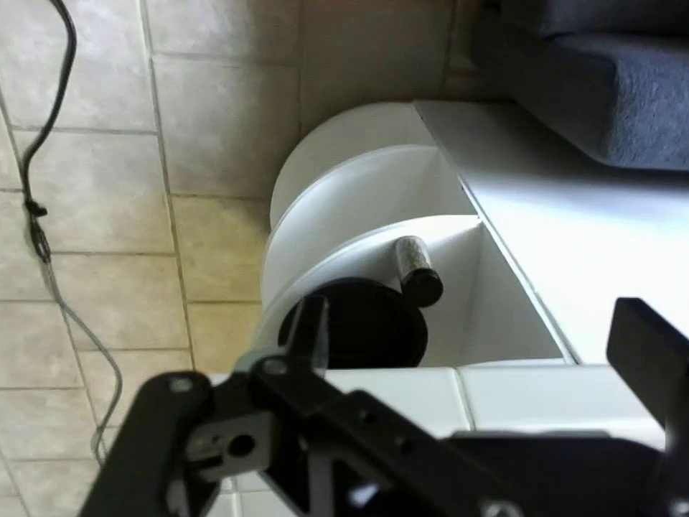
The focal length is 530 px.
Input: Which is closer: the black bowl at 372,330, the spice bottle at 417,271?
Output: the spice bottle
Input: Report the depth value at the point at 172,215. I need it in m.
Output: approx. 1.280 m
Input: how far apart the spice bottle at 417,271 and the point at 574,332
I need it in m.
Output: approx. 0.170 m
